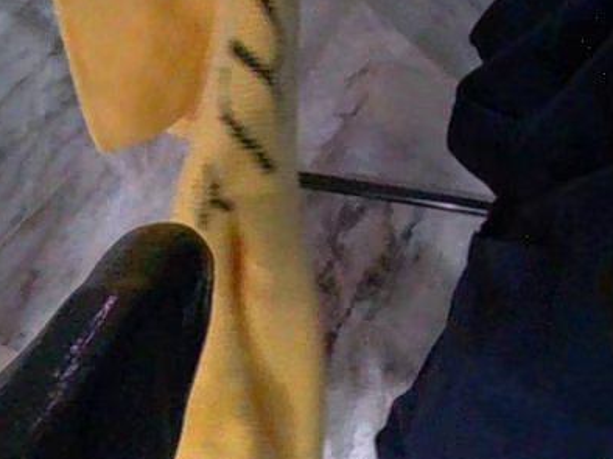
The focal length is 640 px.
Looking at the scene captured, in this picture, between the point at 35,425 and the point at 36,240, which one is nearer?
the point at 35,425

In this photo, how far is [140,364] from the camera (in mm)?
74

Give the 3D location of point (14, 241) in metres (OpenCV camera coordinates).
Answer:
(-0.376, 0.016, 0.863)

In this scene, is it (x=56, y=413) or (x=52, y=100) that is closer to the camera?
(x=56, y=413)

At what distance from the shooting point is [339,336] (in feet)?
2.68

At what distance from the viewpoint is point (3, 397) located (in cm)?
6.5

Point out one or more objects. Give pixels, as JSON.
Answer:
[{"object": "yellow garment", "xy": [229, 94]}, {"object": "navy garment", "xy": [604, 140]}]

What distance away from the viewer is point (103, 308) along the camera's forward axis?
0.244 feet

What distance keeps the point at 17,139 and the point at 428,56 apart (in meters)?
0.67

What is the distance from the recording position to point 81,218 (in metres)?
0.89

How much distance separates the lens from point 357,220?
0.91 meters

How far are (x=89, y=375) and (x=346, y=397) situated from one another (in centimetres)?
73.5

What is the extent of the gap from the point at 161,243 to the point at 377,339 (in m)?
0.74

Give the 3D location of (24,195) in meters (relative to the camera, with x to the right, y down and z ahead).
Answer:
(-0.380, -0.046, 0.900)

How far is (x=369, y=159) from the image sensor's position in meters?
0.97

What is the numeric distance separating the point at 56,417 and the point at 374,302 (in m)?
0.79

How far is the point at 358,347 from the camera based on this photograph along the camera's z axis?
80.8 cm
